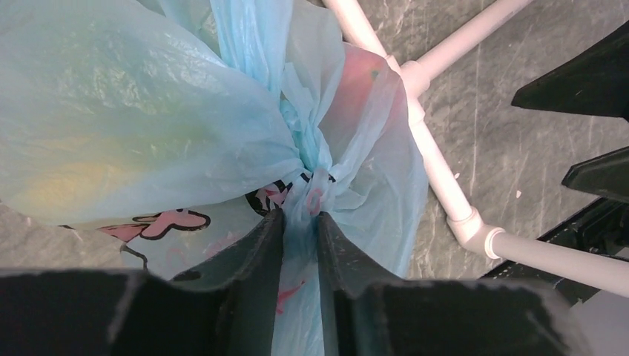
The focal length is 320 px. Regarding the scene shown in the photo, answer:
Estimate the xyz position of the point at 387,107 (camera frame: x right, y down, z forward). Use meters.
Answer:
(0.042, -0.041, 0.182)

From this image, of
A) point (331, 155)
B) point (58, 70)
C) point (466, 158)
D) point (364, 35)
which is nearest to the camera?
point (58, 70)

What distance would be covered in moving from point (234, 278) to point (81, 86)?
3.91 inches

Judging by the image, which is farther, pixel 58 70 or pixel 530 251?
pixel 530 251

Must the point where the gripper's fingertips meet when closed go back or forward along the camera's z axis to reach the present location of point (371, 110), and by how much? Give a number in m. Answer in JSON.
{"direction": "forward", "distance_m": 0.024}

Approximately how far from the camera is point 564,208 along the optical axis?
0.438 m

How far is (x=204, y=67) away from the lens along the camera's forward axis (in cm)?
11.9

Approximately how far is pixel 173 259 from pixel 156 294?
0.443 feet

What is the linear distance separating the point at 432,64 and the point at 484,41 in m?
0.111

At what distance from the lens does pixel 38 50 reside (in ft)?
0.374

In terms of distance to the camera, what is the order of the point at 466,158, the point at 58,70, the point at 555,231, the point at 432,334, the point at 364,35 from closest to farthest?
1. the point at 432,334
2. the point at 58,70
3. the point at 364,35
4. the point at 466,158
5. the point at 555,231

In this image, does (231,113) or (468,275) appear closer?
(231,113)

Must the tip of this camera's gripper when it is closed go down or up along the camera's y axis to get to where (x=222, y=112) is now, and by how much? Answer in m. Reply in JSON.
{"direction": "up", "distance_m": 0.044}

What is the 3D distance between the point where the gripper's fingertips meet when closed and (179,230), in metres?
0.059

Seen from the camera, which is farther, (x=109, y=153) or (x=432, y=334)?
(x=109, y=153)

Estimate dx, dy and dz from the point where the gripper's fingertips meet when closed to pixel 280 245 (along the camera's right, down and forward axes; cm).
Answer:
(-0.7, 0.8, -2.5)

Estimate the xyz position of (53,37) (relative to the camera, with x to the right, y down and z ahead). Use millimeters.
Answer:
(-94, -51, 114)

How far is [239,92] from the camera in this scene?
12.2cm

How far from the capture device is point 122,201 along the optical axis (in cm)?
12.6

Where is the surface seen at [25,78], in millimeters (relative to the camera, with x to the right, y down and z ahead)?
(-104, -37, 114)

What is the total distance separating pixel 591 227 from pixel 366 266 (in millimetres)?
528

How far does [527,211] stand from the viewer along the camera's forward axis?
1.349 ft

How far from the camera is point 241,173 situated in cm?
12.8

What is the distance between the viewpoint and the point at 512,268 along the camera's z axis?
40.8 cm

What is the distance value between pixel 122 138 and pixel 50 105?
1.03 inches

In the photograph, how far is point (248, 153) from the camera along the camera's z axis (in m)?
0.128
